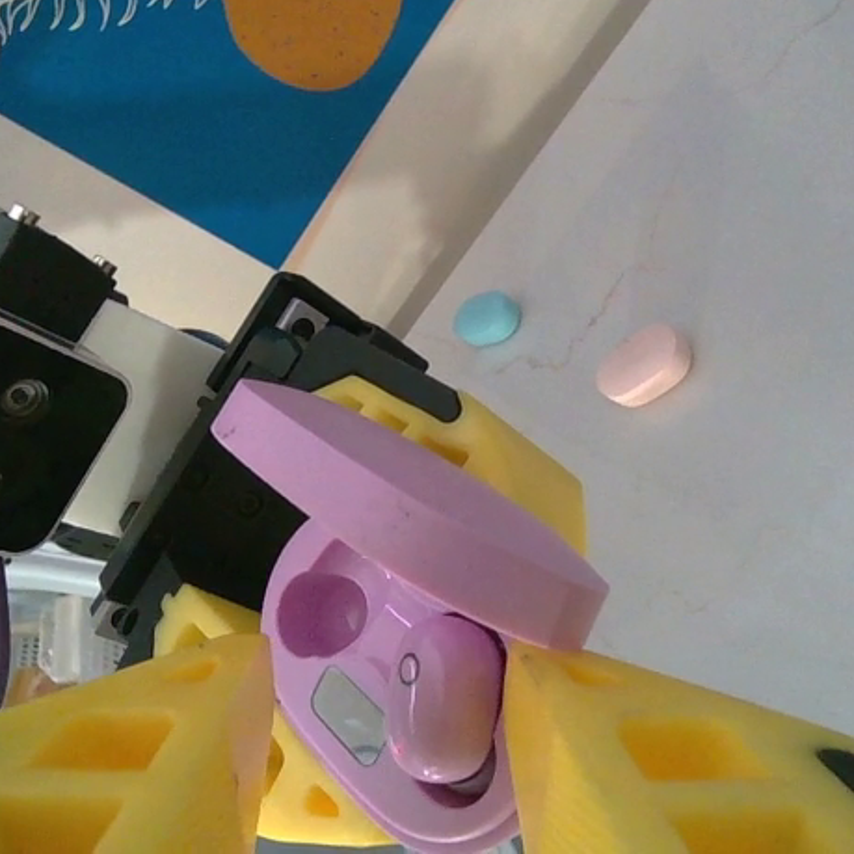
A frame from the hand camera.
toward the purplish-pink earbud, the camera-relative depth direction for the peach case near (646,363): closer
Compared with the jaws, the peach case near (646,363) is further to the right in the image.
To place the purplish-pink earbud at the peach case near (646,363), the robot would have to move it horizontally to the right in the image.
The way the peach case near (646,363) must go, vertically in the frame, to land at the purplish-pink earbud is down.
